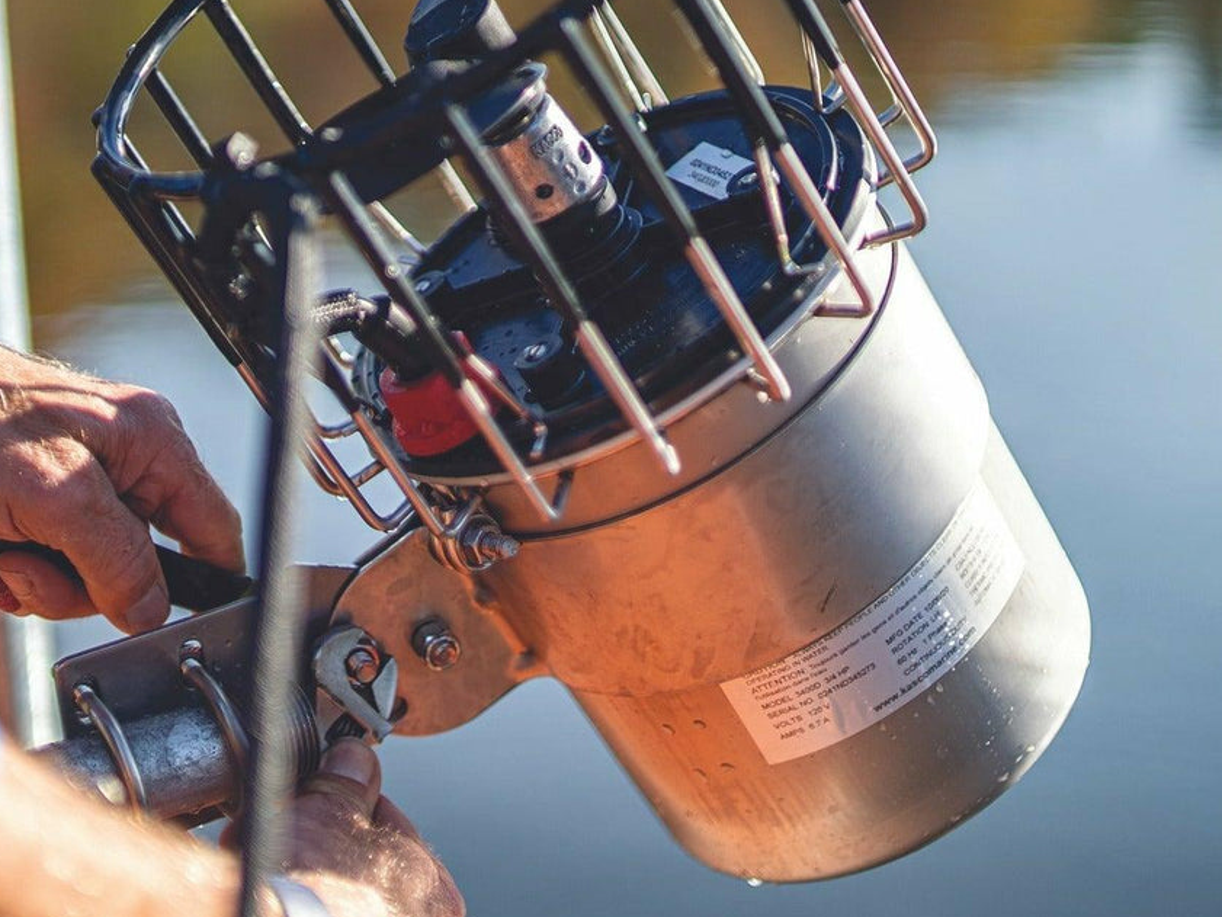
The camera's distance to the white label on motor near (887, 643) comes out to 102.9 centimeters.
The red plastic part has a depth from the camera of 99.3 centimeters.
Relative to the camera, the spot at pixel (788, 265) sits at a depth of 99.1 centimeters.
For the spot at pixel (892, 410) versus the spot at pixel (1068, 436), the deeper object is the spot at pixel (1068, 436).
